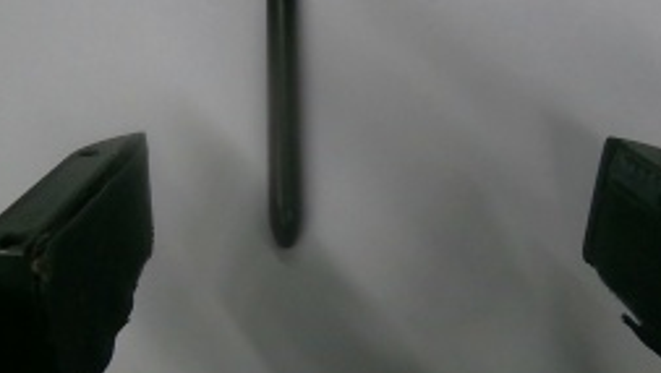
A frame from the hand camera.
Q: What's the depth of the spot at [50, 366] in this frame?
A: 66 mm
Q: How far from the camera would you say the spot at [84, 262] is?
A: 72 mm
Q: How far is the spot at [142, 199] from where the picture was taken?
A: 91 mm
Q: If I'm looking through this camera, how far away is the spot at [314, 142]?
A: 129 mm
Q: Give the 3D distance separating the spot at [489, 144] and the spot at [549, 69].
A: 23 mm
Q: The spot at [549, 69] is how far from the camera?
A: 130 mm
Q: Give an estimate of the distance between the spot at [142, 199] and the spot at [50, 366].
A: 31 mm
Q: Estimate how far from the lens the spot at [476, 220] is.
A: 124 mm
